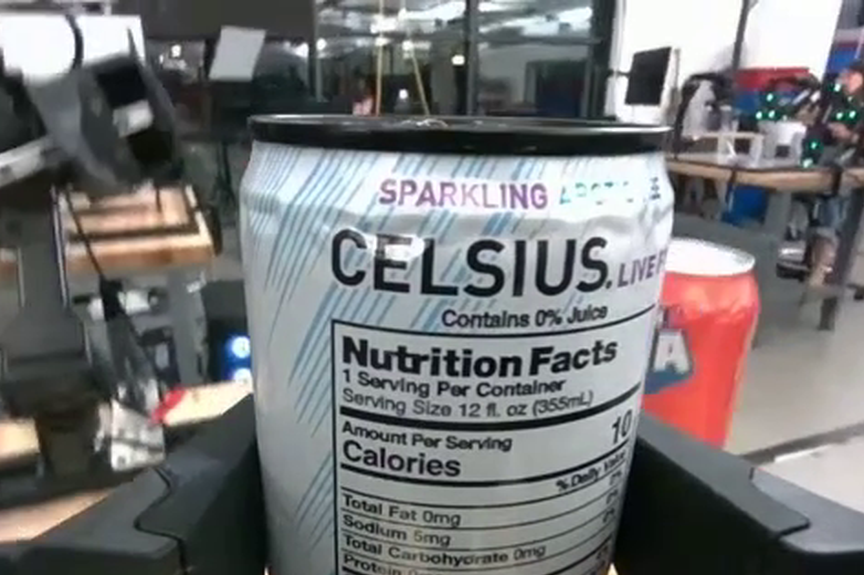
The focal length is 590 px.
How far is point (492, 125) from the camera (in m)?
0.06
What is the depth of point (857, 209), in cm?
294.9
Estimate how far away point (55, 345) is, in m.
0.53
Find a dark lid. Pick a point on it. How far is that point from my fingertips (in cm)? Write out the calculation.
Where the fingertips would meet: at (450, 423), depth ≈ 10.9 cm
Dark lid: at (483, 135), depth ≈ 6.1 cm
Ahead = object depth - fingertip depth = 6.1 - 10.9 = -4.8 cm
Right of the fingertips ≈ -0.1 cm
Down from the fingertips ≈ -3.8 cm
Straight-line distance = sqrt(ahead^2 + right^2 + down^2) = sqrt((-4.8)^2 + (-0.1)^2 + (-3.8)^2) = 6.1 cm
